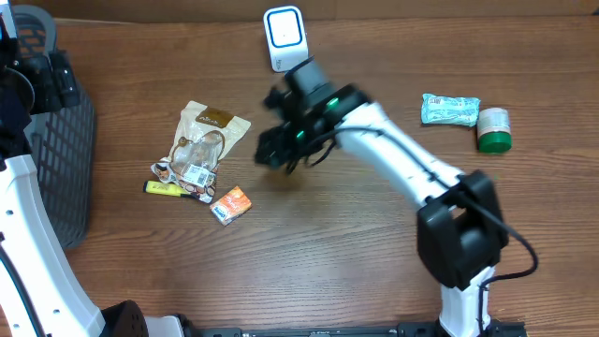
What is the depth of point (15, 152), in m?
0.357
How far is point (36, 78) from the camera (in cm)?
49.6
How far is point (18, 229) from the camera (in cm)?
34.7
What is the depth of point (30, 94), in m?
0.455
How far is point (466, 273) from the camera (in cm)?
50.1
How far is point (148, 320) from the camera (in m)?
0.572
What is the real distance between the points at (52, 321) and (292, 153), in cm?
46.0
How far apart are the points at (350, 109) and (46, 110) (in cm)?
38.3
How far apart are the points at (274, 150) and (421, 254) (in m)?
0.325
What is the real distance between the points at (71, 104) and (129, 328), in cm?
28.8
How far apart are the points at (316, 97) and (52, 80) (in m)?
0.354
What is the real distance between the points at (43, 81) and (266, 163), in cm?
38.4
